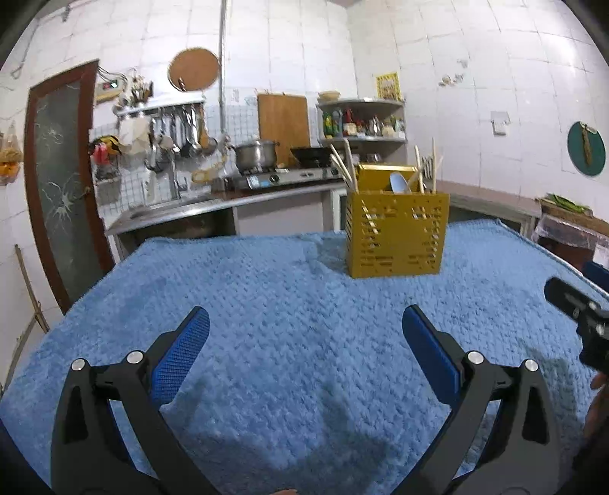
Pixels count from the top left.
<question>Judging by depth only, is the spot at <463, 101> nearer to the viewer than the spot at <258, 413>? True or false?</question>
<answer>false</answer>
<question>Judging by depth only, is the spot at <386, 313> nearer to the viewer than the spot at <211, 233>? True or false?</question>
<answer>true</answer>
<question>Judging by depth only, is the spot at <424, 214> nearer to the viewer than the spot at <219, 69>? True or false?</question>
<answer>true</answer>
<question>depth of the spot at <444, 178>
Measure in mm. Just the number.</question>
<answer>1525</answer>
